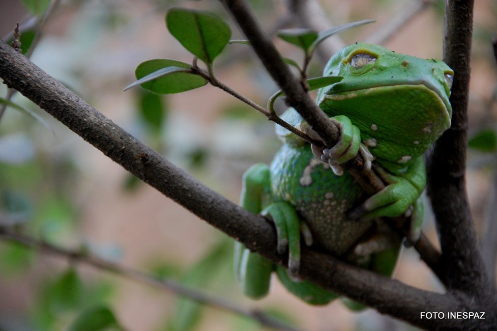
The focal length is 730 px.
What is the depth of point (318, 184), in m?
0.187
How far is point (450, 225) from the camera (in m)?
0.193
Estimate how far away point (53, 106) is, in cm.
15.4
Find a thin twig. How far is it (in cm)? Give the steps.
Pixel: (253, 105)
Edge pixels: (192, 67), (322, 145)
Size in the image = √((322 - 192)² + (145 - 67)²) = 152 px
Actual size ≈ 3.0 cm
Distance = focal length · actual size / size in the image = 730 · 3.0 / 152 = 14.4 cm
